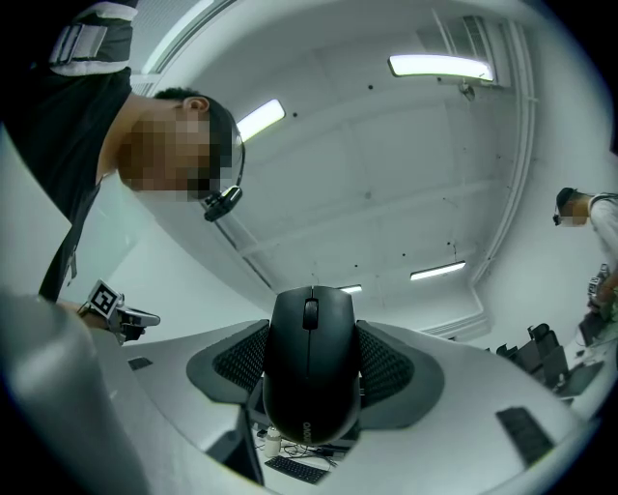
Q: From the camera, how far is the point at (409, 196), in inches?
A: 80.1 inches
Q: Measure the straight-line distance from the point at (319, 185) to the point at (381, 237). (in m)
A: 1.570 meters
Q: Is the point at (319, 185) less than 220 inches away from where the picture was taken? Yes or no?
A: Yes
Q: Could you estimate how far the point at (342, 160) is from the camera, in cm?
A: 193.5 centimeters
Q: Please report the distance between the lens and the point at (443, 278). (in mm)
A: 3101 millimeters
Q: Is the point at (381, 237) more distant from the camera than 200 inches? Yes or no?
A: No
